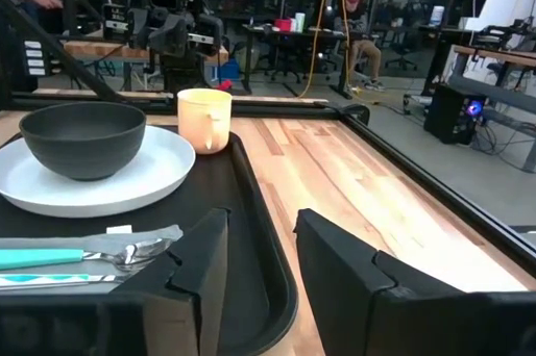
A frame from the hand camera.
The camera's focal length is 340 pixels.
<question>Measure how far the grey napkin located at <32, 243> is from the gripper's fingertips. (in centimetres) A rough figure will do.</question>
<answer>29</answer>
